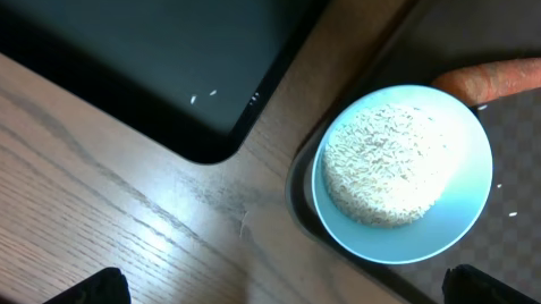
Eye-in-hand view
### Which is more near to the fingers, the black tray @ x=149, y=28 or the bowl @ x=408, y=244?
the bowl

